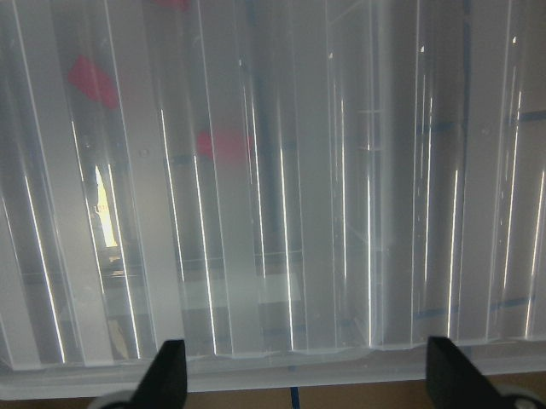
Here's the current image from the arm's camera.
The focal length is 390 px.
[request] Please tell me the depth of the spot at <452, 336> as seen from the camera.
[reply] It's 33.5 cm away.
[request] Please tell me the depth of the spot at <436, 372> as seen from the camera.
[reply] It's 13.7 cm away.
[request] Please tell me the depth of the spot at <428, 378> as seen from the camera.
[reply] It's 14.5 cm away.
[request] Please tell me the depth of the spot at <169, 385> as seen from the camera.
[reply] It's 12.2 cm away.
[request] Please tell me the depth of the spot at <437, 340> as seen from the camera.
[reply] It's 14.0 cm away.
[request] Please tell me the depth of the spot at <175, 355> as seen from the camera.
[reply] It's 13.2 cm away.
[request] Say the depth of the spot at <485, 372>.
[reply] About 34.3 cm from the camera.
